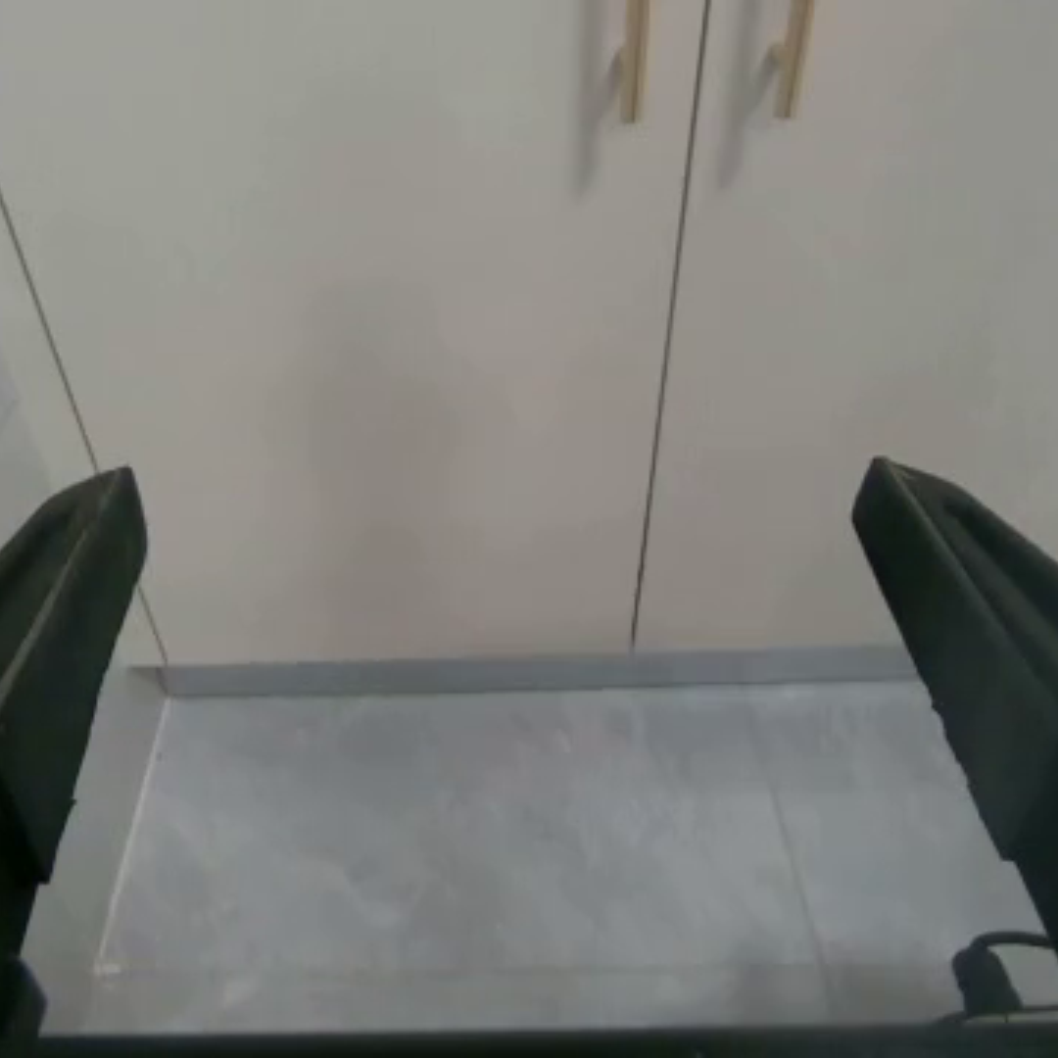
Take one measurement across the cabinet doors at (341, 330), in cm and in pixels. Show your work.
Physical span: about 39.8 cm
Edge pixels: (54, 330), (665, 330)
Span in the image = 665 - 54 = 611 px
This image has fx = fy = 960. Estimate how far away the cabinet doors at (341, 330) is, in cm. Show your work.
Distance = focal length * physical span / span in the image = 960 * 39.8 / 611 = 62.5 cm
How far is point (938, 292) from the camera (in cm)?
61.8
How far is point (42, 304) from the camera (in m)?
0.605
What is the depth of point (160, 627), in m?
0.815
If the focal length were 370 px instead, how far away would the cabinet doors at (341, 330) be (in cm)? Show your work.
Distance = focal length * physical span / span in the image = 370 * 39.8 / 611 = 24.1 cm
